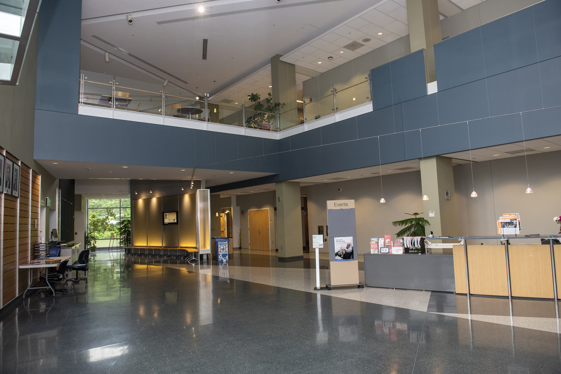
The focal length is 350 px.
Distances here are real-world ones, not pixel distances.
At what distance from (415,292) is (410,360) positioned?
3.68m

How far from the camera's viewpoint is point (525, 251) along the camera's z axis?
6160mm

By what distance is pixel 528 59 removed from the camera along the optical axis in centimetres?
736

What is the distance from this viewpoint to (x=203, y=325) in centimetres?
505

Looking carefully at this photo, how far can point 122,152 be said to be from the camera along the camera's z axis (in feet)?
33.6

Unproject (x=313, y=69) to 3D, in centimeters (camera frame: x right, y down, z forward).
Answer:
(148, -526, 1545)

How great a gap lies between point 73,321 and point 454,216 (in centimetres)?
889

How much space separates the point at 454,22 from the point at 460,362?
1096 centimetres

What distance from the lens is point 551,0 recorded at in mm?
7031

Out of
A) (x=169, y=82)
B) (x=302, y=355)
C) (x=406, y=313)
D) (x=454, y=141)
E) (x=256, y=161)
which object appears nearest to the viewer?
(x=302, y=355)

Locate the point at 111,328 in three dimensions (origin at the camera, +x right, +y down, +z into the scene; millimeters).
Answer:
(-2473, 2065, 5047)

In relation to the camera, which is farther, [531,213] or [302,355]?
[531,213]

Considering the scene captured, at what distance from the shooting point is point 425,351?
379 centimetres

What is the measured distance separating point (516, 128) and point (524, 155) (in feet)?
7.71

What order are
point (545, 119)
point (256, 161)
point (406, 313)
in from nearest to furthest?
1. point (406, 313)
2. point (545, 119)
3. point (256, 161)

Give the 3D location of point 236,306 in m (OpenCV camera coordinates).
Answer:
(-0.78, 2.13, 6.14)

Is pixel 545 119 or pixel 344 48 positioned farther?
pixel 344 48

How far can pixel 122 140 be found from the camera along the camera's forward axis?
403 inches

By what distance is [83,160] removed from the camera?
963 centimetres

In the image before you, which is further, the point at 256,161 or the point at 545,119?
the point at 256,161

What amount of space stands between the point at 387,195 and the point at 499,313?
25.8 ft

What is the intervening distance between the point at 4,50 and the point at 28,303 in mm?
5808

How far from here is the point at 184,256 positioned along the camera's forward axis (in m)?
16.4
